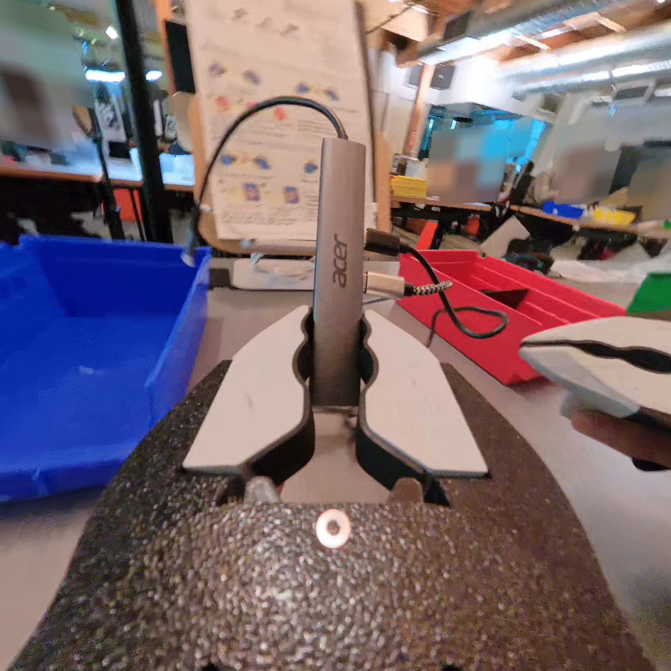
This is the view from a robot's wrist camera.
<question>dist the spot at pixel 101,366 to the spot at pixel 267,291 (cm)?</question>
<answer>~29 cm</answer>
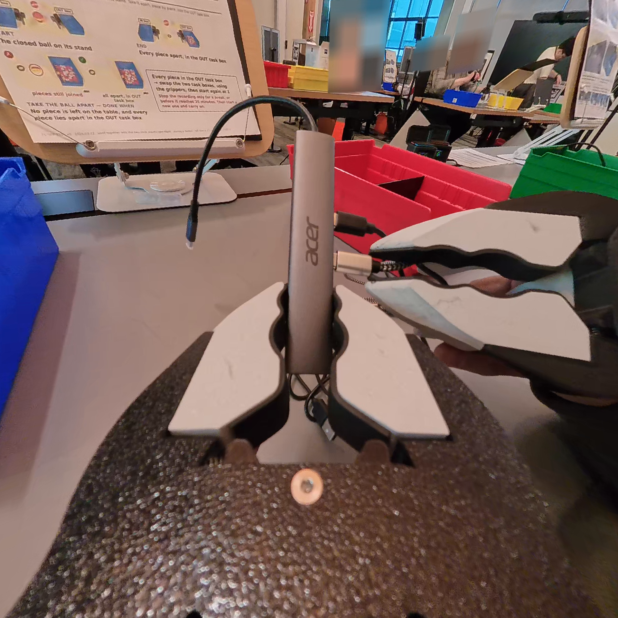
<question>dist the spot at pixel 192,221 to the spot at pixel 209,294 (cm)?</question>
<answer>~10 cm</answer>
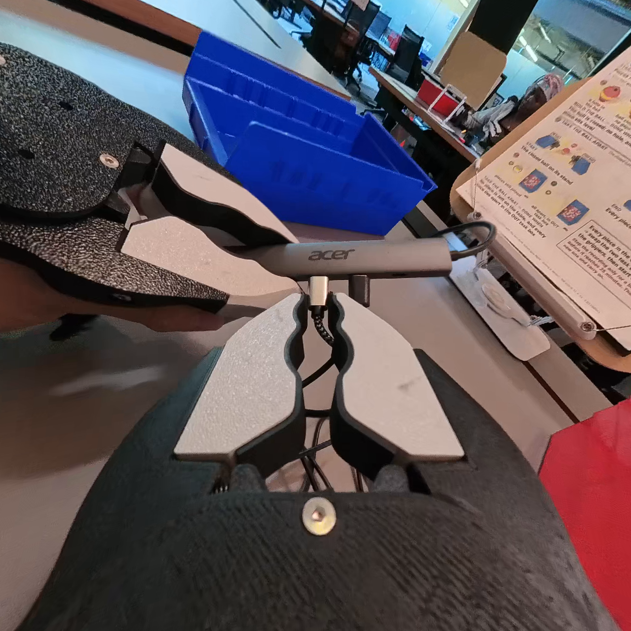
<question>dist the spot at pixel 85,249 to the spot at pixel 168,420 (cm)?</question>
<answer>~6 cm</answer>
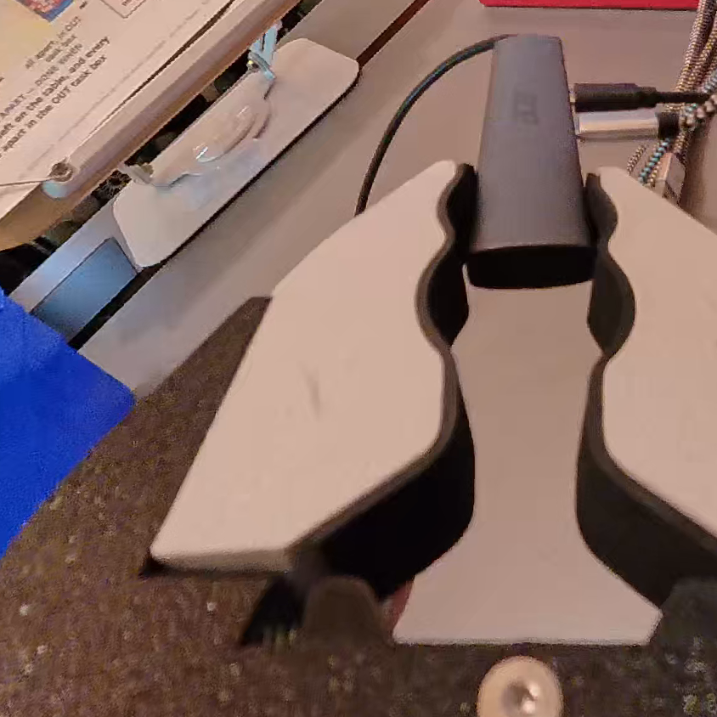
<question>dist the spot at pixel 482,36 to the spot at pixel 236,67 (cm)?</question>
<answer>~114 cm</answer>
